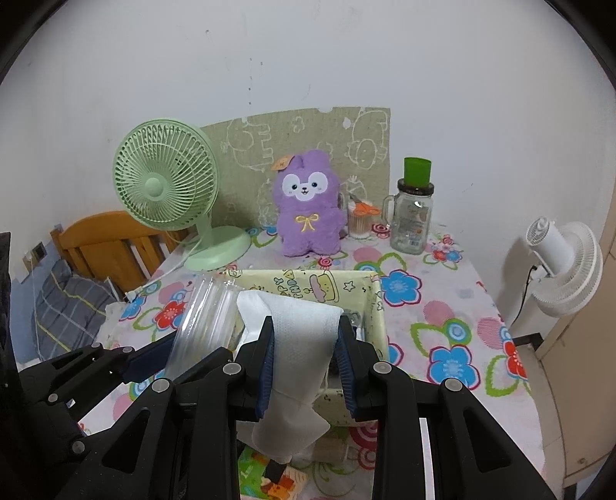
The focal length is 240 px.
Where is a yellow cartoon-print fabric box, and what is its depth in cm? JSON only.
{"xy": [354, 290], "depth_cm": 28.1}
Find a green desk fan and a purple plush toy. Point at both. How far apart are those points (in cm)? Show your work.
Green desk fan: pixel (165, 172), depth: about 31.2 cm
Purple plush toy: pixel (311, 219), depth: about 44.5 cm
Offset in the image plane: about 24.3 cm
Depth offset = 44.5 - 31.2 = 13.3 cm
Total distance = sqrt(offset in the image plane^2 + depth offset^2) = sqrt(24.3^2 + 13.3^2) = 27.7 cm
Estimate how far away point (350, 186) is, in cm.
52.6
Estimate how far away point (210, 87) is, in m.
0.402
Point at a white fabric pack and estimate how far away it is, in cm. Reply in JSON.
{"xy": [289, 426], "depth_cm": 10.4}
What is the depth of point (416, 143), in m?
0.441
